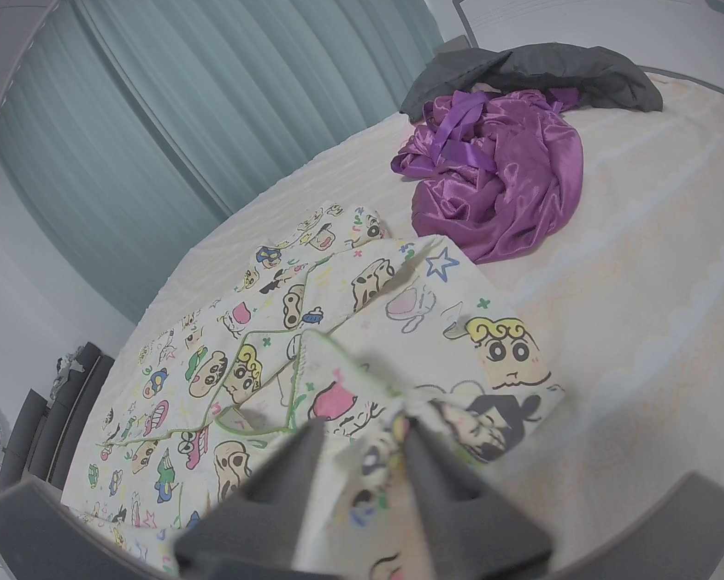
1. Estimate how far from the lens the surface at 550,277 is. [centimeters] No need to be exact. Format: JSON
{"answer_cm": 12}
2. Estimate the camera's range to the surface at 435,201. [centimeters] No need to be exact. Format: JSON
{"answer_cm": 18}
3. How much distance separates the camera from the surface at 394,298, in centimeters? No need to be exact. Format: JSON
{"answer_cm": 16}
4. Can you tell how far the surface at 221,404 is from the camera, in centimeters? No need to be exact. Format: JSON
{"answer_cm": 17}
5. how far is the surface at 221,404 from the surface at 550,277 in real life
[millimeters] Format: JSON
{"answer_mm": 253}
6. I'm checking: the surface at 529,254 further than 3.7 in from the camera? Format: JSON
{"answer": true}
